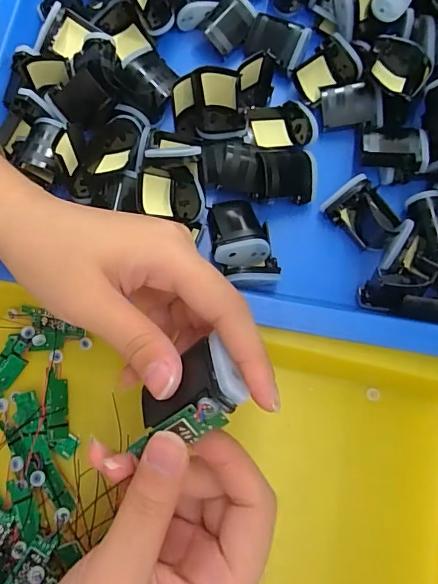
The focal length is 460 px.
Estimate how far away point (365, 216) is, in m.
0.294
